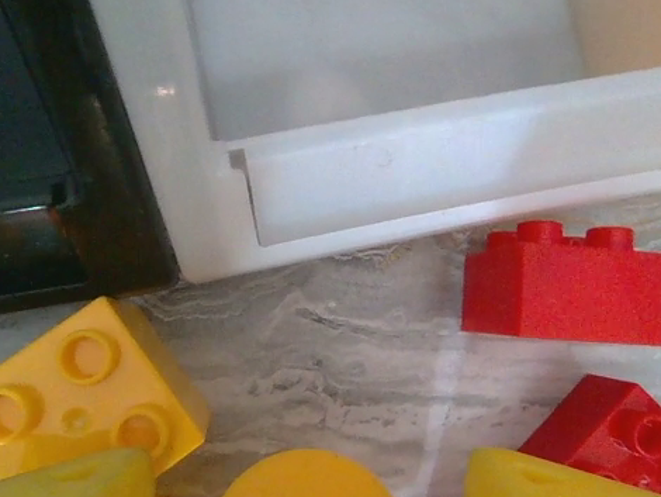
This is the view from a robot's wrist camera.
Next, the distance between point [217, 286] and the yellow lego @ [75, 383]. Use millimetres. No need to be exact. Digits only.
47

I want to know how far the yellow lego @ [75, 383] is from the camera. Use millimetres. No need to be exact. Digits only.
92

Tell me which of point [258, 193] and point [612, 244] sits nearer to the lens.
point [258, 193]

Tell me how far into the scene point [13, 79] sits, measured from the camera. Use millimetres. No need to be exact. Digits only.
86

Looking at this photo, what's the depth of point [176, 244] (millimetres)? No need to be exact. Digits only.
96

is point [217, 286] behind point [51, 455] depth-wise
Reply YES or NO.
YES

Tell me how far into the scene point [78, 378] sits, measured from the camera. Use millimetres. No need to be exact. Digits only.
93

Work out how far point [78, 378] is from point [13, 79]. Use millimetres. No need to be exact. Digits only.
50

